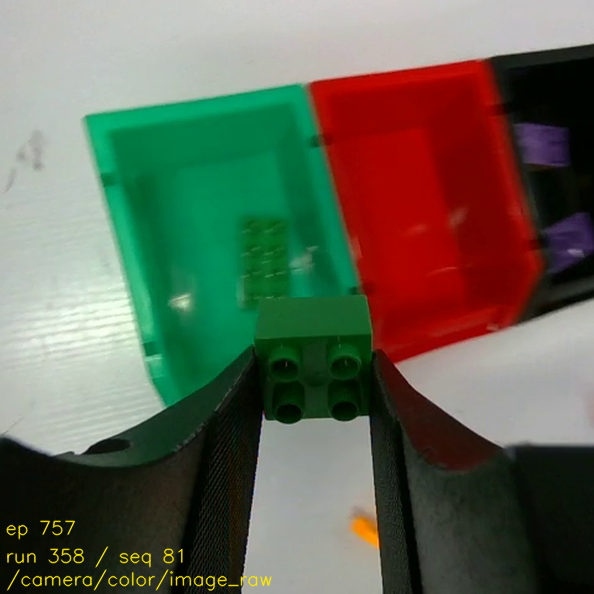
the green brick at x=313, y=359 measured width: 30mm
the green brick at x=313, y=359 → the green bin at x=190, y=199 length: 235mm
